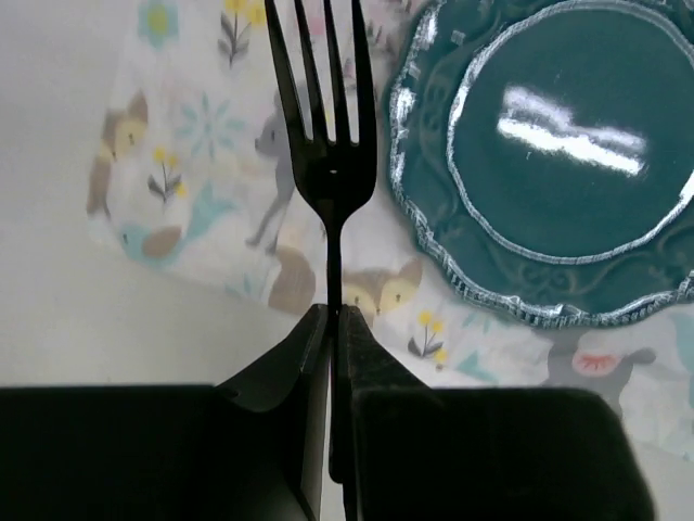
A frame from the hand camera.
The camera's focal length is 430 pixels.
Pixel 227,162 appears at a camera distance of 25.1 cm.
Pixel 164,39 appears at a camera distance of 24.3 cm.
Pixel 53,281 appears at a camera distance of 27.7 cm.
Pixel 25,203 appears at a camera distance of 27.0 cm.
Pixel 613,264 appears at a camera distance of 22.8 cm.
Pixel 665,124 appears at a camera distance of 21.9 cm.
